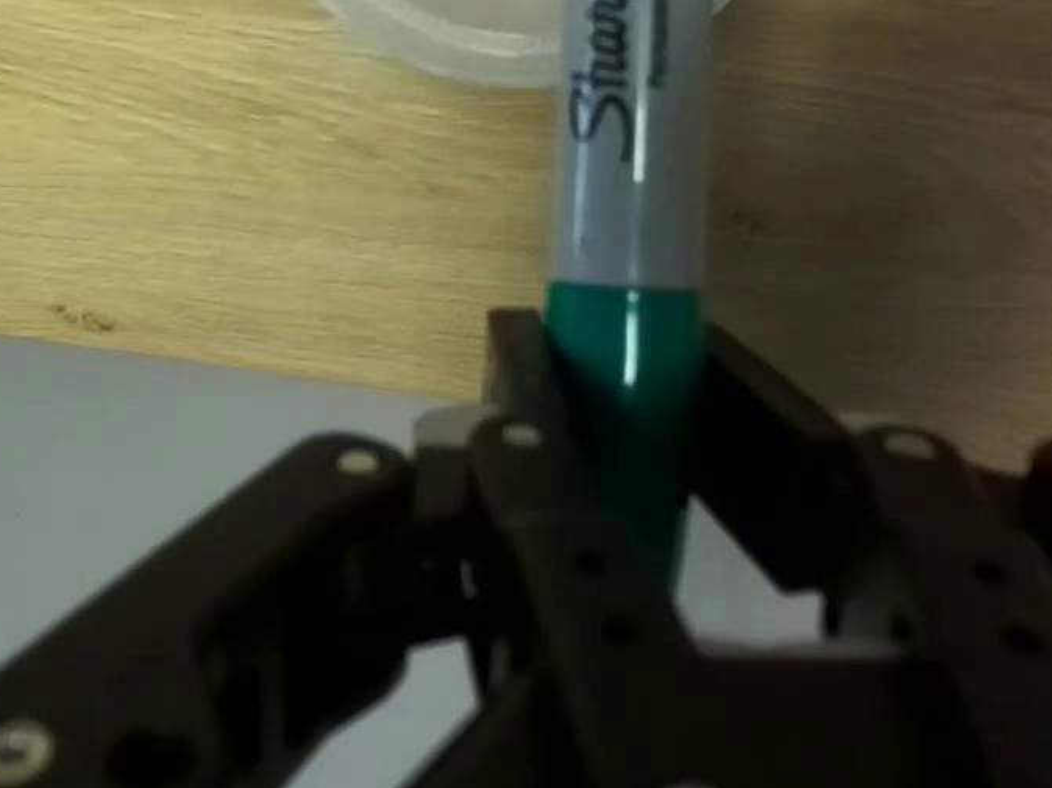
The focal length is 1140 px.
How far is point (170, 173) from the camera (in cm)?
39.2
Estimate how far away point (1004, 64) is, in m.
0.309
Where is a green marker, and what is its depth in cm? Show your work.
Location: (621, 312)
Opposite edges: (557, 145), (704, 149)
Size in the image = sqrt((704 - 557)^2 + (149 - 145)^2) = 147 px
True size: about 1.9 cm
Distance = focal length * true size / size in the image = 1140 * 1.9 / 147 = 14.7 cm
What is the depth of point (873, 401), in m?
0.381
